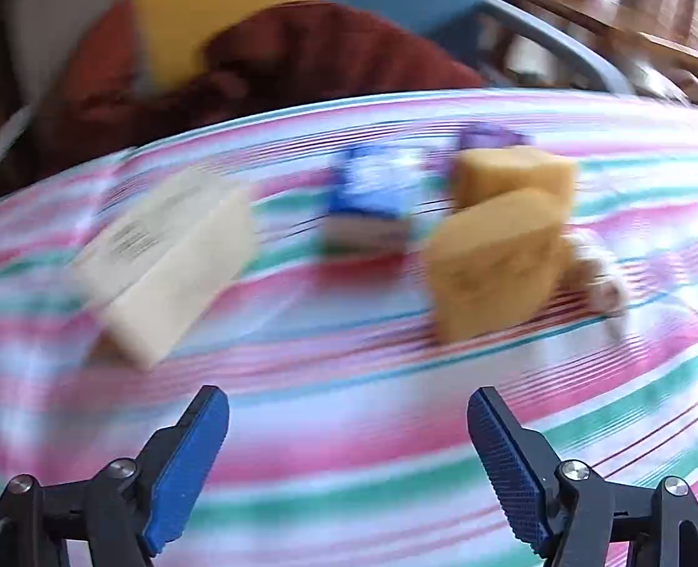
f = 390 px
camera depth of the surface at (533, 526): 61 millimetres
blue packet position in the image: (372, 200)
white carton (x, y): (169, 263)
